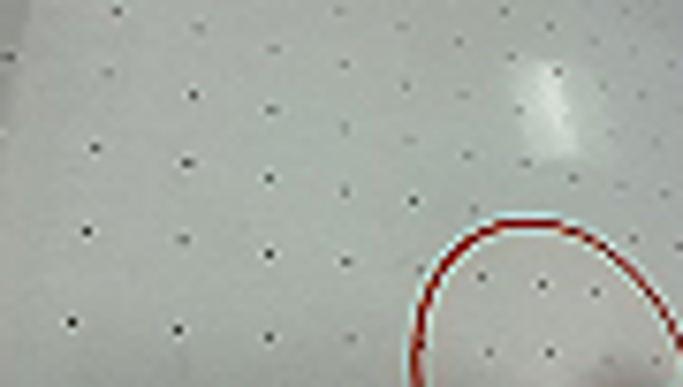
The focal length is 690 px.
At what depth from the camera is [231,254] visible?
211mm

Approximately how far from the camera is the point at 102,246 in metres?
0.199

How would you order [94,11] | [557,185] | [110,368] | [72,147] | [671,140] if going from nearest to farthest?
1. [110,368]
2. [72,147]
3. [94,11]
4. [557,185]
5. [671,140]

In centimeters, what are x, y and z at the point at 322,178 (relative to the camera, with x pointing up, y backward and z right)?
(0.5, -23.4, -0.6)

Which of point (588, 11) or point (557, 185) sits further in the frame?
point (588, 11)

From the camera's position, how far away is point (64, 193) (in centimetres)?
20.2

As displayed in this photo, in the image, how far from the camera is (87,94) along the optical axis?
0.711 ft

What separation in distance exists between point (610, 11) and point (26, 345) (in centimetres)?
29.5

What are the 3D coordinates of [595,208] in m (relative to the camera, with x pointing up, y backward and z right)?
(-0.006, -0.275, 0.105)

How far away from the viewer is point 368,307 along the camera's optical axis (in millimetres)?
219

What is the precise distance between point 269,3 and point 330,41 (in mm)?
25

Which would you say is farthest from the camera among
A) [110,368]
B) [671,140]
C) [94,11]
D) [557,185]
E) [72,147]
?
[671,140]

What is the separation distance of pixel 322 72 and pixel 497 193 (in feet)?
0.259

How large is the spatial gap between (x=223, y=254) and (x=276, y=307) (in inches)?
0.88

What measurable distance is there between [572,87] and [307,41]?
124 mm

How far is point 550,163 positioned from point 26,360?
0.197 meters

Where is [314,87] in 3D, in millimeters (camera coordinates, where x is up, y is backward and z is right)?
(38, -249, -9)

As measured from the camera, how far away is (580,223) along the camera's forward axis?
26.8 centimetres

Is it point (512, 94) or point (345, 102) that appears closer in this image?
point (345, 102)

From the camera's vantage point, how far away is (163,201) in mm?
210

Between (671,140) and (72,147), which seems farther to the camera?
(671,140)

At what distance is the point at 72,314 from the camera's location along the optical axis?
188mm

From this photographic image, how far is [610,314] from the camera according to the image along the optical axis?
253 mm
